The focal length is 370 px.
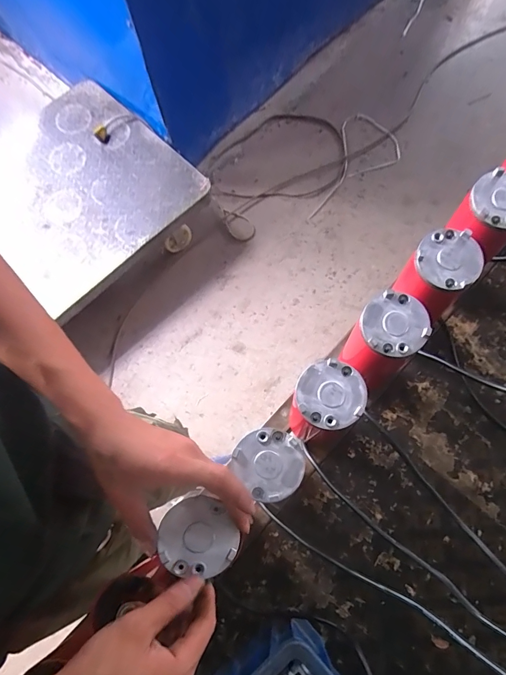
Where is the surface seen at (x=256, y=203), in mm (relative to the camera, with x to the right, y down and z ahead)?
(34, -524, 1764)

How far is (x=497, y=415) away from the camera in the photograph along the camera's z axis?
1.743 feet

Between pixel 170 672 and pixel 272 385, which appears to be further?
pixel 272 385

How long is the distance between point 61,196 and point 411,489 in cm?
164.0

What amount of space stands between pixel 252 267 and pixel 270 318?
239 mm

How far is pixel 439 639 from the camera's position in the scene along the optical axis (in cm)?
40.5

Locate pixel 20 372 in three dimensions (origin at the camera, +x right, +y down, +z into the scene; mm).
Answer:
(-207, 39, 357)

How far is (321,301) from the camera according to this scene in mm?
1574

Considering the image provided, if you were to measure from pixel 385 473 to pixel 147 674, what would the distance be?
39.5cm

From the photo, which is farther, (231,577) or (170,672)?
(231,577)

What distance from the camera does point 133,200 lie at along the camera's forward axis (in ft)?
5.148

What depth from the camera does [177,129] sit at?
187.3 centimetres

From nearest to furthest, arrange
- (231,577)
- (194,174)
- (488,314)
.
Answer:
(231,577) → (488,314) → (194,174)

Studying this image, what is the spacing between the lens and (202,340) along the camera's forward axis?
153.3 cm

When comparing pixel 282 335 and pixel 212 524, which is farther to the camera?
pixel 282 335

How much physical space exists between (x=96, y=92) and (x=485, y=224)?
71.35 inches

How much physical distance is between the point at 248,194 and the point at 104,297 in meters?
0.746

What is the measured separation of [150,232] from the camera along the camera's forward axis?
150.5 centimetres

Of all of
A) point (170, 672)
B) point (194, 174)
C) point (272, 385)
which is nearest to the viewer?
point (170, 672)

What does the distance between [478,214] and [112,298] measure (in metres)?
1.487

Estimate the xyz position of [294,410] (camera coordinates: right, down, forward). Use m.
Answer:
(0.066, 0.117, 0.553)

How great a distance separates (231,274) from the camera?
1.637m

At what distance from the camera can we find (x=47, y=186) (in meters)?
1.648
